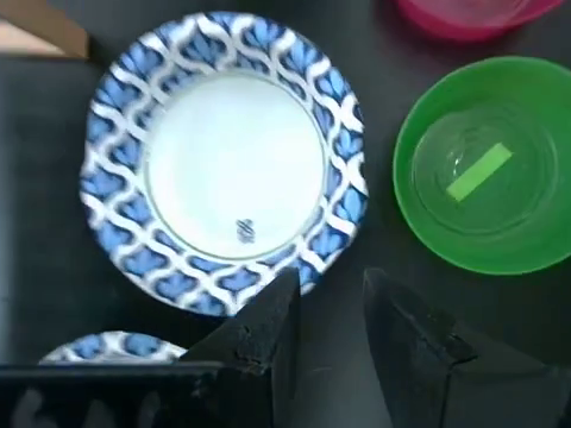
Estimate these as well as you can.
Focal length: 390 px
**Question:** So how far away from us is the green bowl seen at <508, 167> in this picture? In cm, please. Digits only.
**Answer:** 24.2

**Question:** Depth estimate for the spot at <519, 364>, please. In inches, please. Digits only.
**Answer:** 2.2

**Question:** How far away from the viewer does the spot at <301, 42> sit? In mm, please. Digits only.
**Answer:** 220

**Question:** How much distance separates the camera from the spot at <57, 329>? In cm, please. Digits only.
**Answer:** 30.8

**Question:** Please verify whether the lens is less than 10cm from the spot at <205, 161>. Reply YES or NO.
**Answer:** NO.

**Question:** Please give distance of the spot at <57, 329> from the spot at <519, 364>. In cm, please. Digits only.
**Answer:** 33.9

